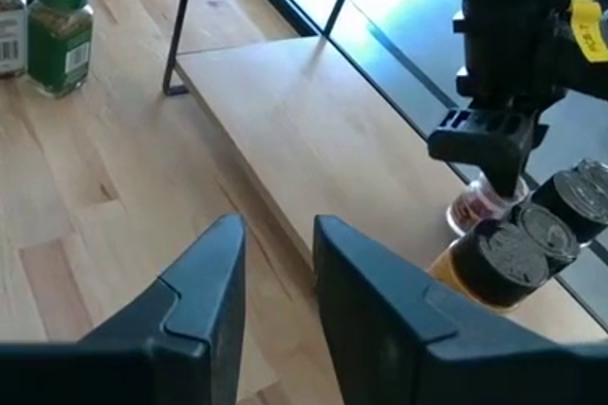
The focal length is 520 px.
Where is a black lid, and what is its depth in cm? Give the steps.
Location: (500, 263)
Endpoints: (472, 231), (526, 296)
Apparent size = sqrt((526 - 472)^2 + (296 - 231)^2) = 85 px
Actual size: about 4.3 cm
Depth = focal length * actual size / apparent size = 520 * 4.3 / 85 = 26.3 cm
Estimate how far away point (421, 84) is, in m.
2.218
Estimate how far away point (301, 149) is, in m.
0.459
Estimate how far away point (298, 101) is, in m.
0.506
